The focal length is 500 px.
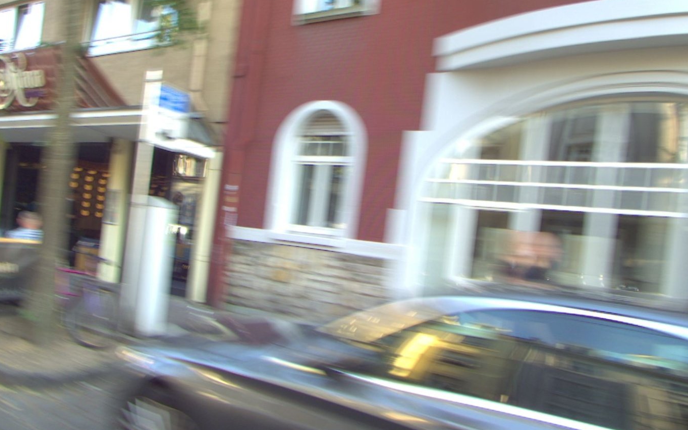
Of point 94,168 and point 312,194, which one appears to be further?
point 94,168

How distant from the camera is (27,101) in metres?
11.2

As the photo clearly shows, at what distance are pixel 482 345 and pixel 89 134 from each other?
30.9ft

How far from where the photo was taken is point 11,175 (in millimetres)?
12460

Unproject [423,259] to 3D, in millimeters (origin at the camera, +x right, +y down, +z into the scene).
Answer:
(1155, 631, 7435)

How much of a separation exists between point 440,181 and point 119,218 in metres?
6.72

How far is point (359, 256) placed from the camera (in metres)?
7.58

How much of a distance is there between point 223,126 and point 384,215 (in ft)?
11.6

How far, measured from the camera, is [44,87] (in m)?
9.41

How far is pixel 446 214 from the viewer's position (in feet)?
24.2

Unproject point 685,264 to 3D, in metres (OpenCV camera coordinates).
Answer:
(3.74, 0.54, 5.85)

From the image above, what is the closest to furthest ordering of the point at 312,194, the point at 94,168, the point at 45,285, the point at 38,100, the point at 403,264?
the point at 45,285 < the point at 403,264 < the point at 312,194 < the point at 38,100 < the point at 94,168

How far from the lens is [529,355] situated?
10.7 ft

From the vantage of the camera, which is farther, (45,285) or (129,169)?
(129,169)

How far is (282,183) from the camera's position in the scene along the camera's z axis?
8414 mm

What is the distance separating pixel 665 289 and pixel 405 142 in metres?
3.93

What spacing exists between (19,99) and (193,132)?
4171 millimetres

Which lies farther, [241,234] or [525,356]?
[241,234]

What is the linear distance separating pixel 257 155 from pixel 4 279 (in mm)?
4242

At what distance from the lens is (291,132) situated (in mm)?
8435

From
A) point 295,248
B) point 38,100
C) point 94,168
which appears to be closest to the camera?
point 295,248

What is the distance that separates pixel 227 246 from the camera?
8564 mm

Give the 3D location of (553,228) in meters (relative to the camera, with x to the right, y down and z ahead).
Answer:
(7.32, 0.49, 18.37)
